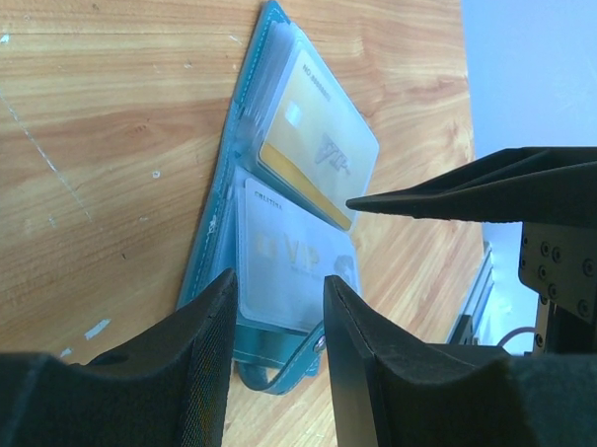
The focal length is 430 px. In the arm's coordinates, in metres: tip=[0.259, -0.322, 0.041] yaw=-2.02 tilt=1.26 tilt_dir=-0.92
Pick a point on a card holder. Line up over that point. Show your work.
Card holder: pixel (278, 339)
Where the gripper would land: (211, 280)
Offset right in the picture ≈ 0.030 m
Offset up in the picture ≈ -0.025 m
Picture right, in the arm's axes = (cos(yaw), sin(yaw)) = (cos(-2.02), sin(-2.02)) = (-0.434, -0.901)
Picture up, in the arm's axes = (-sin(yaw), cos(yaw)) = (0.901, -0.434)
Move = offset right × picture right + offset up × picture up = 0.030 × (-0.434, -0.901) + (-0.025) × (0.901, -0.434) = (-0.036, -0.016) m
New position = tip + move = (0.259, -0.322) + (-0.036, -0.016) = (0.223, -0.338) m
Length of the move = √((-0.036)² + (-0.016)²) = 0.039 m
Lined up before moving (within 0.02 m)? 0.039 ≥ 0.02, so no
